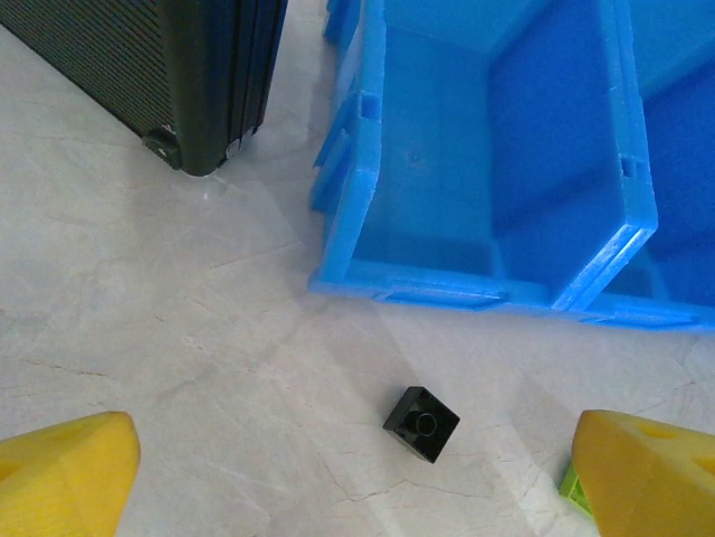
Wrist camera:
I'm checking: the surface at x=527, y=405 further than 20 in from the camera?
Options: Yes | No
No
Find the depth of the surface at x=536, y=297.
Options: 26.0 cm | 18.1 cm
26.0 cm
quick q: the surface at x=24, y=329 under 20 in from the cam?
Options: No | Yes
Yes
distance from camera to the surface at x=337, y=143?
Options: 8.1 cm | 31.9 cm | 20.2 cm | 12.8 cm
20.2 cm
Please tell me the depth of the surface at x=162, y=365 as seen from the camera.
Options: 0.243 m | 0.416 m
0.243 m
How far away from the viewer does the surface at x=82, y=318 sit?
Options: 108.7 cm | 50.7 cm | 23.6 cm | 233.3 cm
23.6 cm
